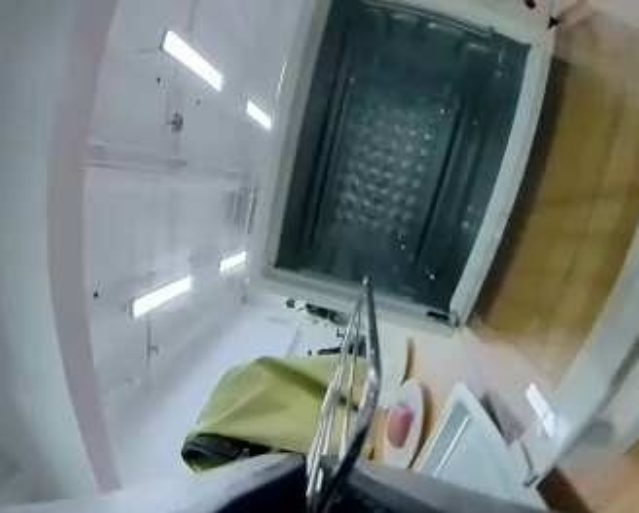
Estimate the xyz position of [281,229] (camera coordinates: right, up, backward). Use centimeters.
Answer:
(-4.1, 3.0, -32.4)

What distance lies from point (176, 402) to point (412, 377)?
11.921 ft

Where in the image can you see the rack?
[347,389]

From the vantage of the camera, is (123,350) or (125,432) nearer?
(125,432)

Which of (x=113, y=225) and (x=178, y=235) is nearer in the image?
(x=113, y=225)

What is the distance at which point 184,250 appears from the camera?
4.266 meters

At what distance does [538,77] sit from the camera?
242 millimetres

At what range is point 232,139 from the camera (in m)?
4.884

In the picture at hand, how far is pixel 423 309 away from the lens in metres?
0.320

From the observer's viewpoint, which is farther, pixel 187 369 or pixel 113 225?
pixel 187 369

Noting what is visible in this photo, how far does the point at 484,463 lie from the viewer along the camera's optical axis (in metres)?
0.196

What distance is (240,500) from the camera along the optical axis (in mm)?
59

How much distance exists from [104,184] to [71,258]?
6.237ft

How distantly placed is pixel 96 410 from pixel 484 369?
81.04 inches

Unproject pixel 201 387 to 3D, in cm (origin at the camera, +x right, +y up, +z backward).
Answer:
(-156.9, -167.8, -343.9)

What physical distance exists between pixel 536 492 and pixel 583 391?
0.312 ft

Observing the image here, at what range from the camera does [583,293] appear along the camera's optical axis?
0.166 metres

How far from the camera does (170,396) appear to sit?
317.0 cm
